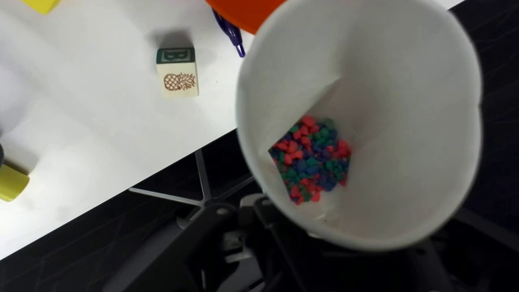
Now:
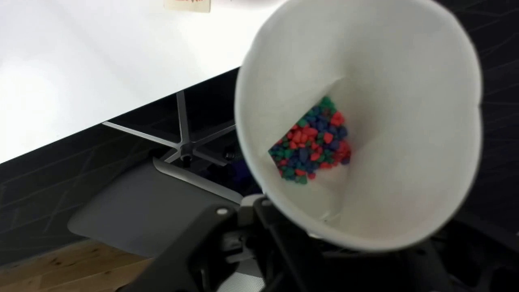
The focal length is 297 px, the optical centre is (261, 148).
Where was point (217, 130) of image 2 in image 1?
[236, 184]
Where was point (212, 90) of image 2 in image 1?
[228, 146]
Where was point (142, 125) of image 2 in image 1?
[166, 187]
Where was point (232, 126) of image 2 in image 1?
[249, 178]
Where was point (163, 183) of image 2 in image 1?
hidden
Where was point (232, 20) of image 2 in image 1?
[220, 96]
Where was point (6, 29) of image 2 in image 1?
[49, 129]
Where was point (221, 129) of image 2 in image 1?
[240, 182]
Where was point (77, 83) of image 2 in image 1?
[102, 161]
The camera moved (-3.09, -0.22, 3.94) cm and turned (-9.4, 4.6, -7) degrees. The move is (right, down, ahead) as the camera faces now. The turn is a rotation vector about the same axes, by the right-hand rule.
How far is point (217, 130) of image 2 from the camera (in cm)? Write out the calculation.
Same point in image 1: (236, 184)
Lens distortion: small
With the camera's turn undone = (236, 184) rotated by (9.4, -4.6, 7) degrees = (211, 131)
Disparity in x = 211 − 217 = -6 px, too small to triangulate
Estimated depth ≈ 124.7 cm
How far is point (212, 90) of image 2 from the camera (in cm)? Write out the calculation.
Same point in image 1: (228, 146)
Lens distortion: small
With the camera's turn undone = (228, 146) rotated by (9.4, -4.6, 7) degrees = (206, 91)
Disparity in x = 206 − 212 = -6 px, too small to triangulate
Estimated depth ≈ 121.2 cm
